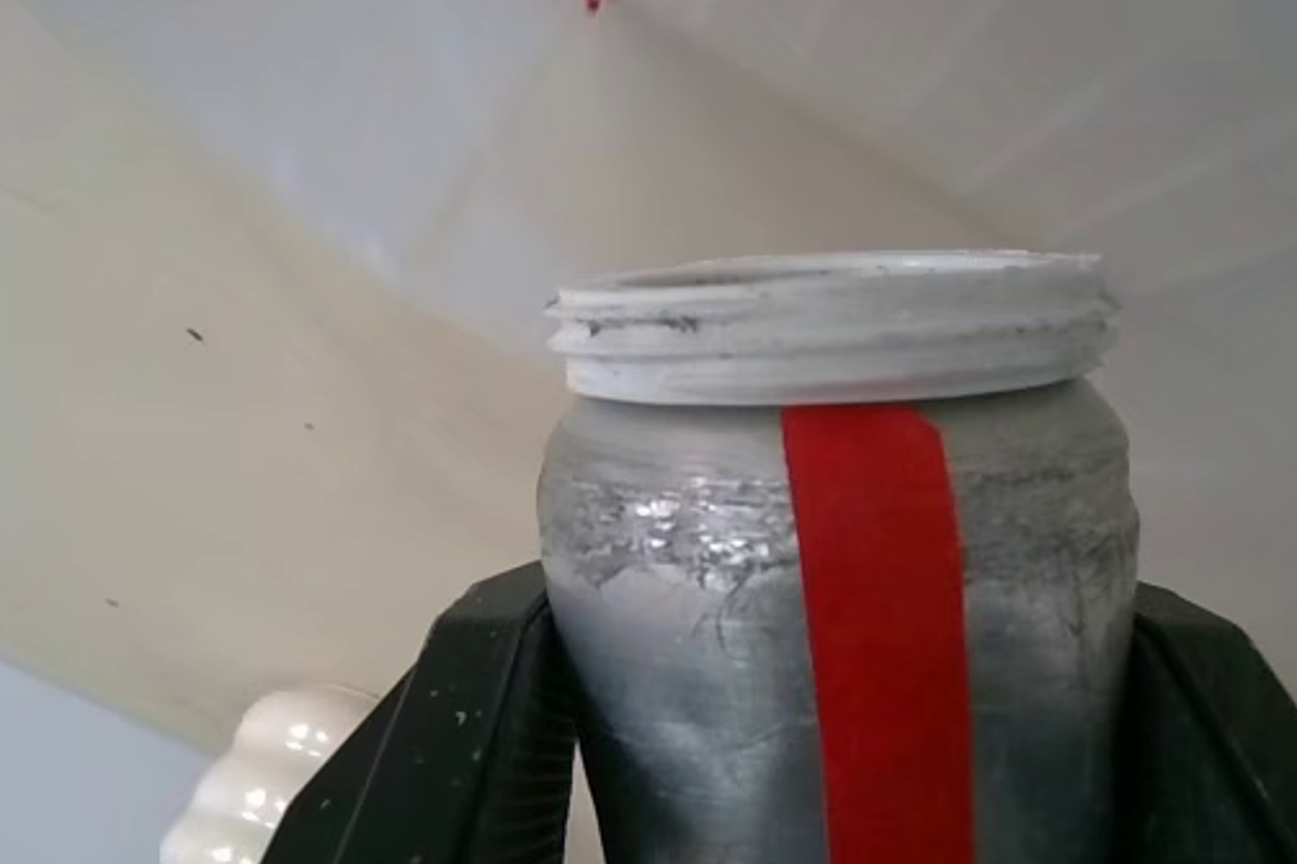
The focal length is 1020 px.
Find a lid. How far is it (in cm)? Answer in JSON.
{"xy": [888, 323], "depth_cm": 6.5}
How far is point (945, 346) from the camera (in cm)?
6.6
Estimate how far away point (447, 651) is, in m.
0.075
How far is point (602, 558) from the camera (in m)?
0.071
